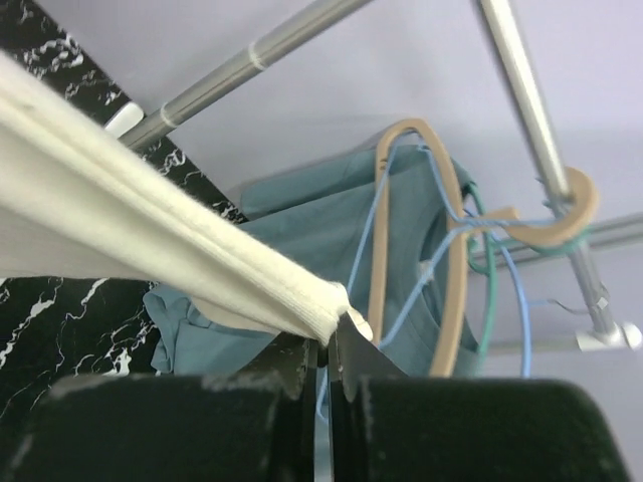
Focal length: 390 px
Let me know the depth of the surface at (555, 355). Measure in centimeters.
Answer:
51.2 cm
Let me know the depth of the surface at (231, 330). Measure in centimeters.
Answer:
58.7 cm
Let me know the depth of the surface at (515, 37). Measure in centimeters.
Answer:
23.9 cm
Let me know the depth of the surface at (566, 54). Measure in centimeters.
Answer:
45.4 cm
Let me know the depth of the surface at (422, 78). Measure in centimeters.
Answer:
51.3 cm
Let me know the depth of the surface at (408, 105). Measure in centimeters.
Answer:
54.3 cm
